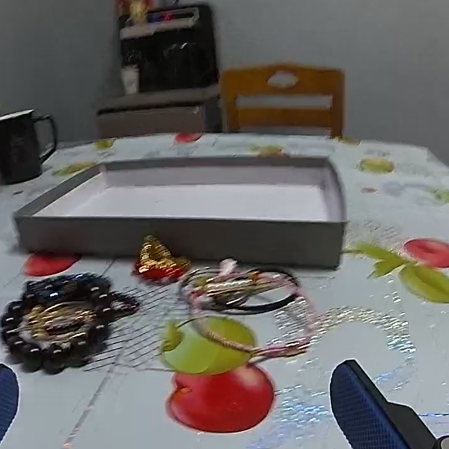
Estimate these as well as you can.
checking depth order, the apple at pixel 233,400 or the shallow grey box at pixel 268,186 nearer the camera?
Answer:
The apple
Camera distance of the black mug at pixel 18,152?
Answer:
Around 60.1 cm
Estimate the physical length of the apple at pixel 233,400 from the picture.
Answer:
Around 5.3 cm
